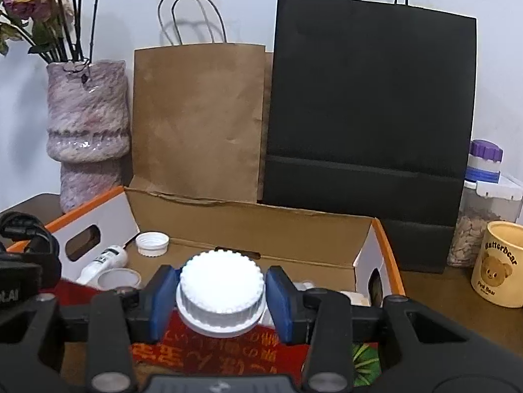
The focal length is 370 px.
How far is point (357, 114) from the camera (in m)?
0.410
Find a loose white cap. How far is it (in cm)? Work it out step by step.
Location: (151, 243)
Endpoints: (136, 244), (168, 244)
Apparent size = 168 - 136 = 32 px
Actual size ≈ 4.1 cm
Distance from the camera = focal length × actual size / apparent size = 370 × 4.1 / 32 = 47.4 cm
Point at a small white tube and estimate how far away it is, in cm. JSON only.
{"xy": [104, 259], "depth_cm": 37.5}
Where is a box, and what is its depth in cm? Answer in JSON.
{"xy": [270, 220], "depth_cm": 44.7}
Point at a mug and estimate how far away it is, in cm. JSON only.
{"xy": [510, 266], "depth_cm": 32.0}
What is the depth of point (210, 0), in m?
0.522
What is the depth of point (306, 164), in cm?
43.9
